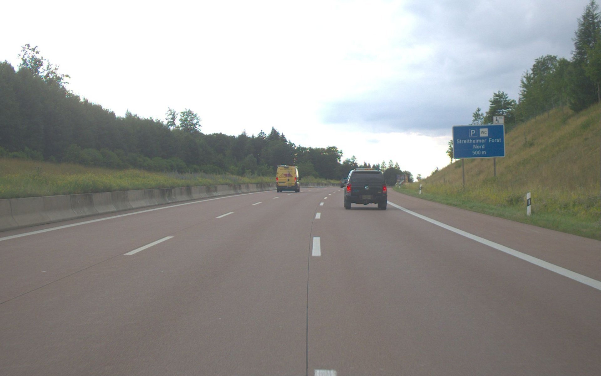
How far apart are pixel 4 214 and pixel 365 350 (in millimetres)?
20080

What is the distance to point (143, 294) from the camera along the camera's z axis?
13.3 meters

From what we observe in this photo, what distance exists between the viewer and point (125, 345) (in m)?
9.50

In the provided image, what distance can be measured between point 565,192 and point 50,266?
1386 inches

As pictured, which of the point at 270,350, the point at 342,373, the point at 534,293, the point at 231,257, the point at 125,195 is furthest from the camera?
the point at 125,195

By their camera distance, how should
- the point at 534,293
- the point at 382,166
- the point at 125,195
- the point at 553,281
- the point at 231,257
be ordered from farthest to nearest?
the point at 382,166 → the point at 125,195 → the point at 231,257 → the point at 553,281 → the point at 534,293

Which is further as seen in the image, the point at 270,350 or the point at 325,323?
the point at 325,323

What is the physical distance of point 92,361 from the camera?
8645 mm

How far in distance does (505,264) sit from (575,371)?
9.99 m

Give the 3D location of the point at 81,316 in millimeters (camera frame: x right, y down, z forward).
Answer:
(-2270, 1382, 11243)

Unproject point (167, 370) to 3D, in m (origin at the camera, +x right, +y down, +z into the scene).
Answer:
(-1.02, 1.43, 8.31)

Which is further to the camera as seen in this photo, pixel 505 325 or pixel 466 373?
pixel 505 325

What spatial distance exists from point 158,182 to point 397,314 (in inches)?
1664

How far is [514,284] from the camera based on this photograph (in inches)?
591

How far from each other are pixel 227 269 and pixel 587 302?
239 inches

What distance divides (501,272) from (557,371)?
28.2 ft

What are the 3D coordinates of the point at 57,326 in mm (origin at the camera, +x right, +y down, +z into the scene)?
(-2358, 1385, 10503)

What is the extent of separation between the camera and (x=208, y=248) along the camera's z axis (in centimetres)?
2142

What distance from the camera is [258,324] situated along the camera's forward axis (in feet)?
35.4

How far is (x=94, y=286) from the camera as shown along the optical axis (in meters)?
14.2

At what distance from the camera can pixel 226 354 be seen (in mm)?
8961

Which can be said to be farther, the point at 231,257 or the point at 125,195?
the point at 125,195

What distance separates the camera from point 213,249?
2127 centimetres
